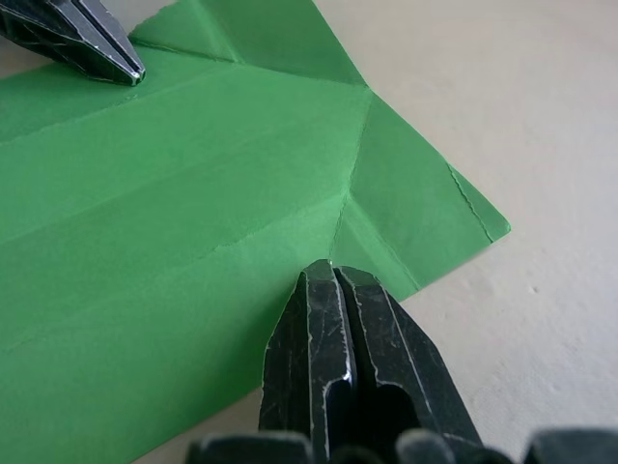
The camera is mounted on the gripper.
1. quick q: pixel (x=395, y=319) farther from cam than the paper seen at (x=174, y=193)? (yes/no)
No
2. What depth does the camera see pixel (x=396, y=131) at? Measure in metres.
Approx. 0.131 m
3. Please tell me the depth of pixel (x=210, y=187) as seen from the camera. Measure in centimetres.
Approx. 11.8 cm
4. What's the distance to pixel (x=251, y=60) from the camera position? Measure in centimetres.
Approx. 14.7 cm
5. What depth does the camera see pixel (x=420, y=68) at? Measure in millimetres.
Approx. 152 mm
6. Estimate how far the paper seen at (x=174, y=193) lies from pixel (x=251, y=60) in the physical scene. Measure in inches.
Approx. 2.6 in
